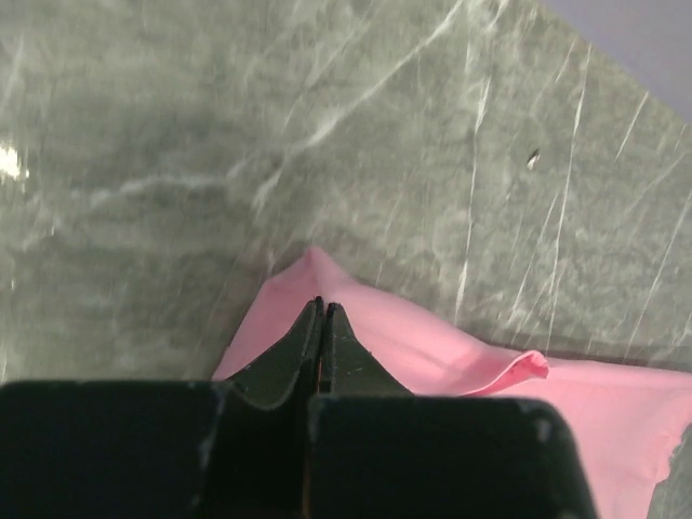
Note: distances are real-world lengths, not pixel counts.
Please give distance of pixel [523, 212] from pixel [654, 368].
307 mm
What's the camera's distance to pixel [534, 150]?
283 mm
What is the distance between the camera and pixel [333, 198]?
210 mm
How far from the camera would you say pixel [654, 368] is?
453 mm
What's the z-distance of pixel [523, 212] from the camera?
289 mm
